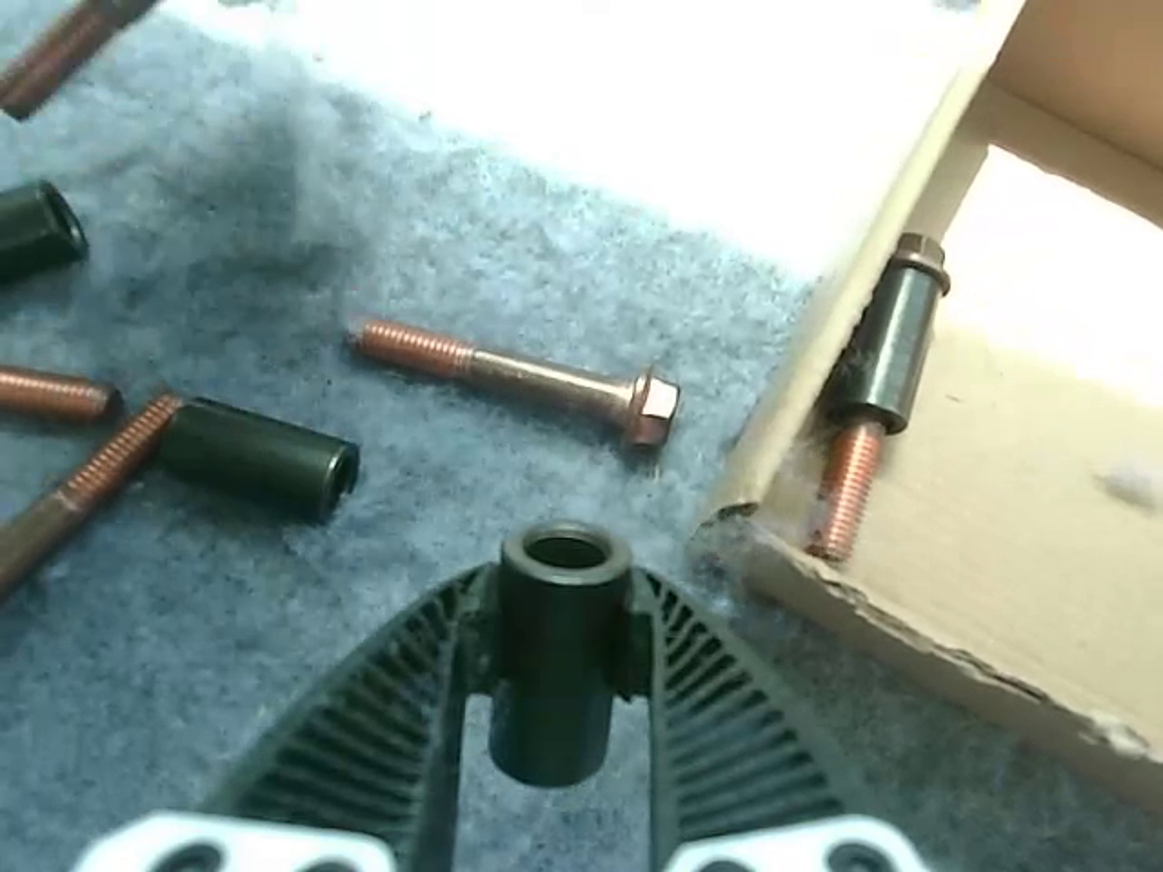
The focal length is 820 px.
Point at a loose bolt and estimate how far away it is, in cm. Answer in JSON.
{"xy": [529, 380], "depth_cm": 17.9}
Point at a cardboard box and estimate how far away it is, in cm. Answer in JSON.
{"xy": [982, 547], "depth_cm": 18.3}
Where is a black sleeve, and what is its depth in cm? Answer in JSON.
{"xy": [560, 691], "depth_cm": 11.6}
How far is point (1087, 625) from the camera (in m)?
0.181
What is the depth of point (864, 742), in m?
0.172
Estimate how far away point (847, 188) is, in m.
0.207
